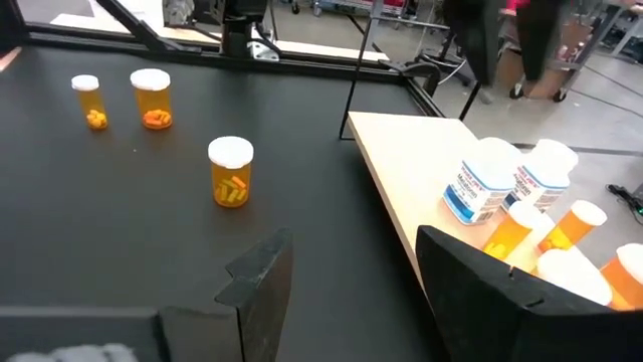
Suppose wrapping paper unrolled sideways across the frame reached the white cap at (231, 150) first and the pill bottle at (483, 182) second. Which edge, right or left, did it start at? -> left
Going to the white cap at (231, 150) after the pill bottle at (483, 182), would the gripper head right or left? -> left
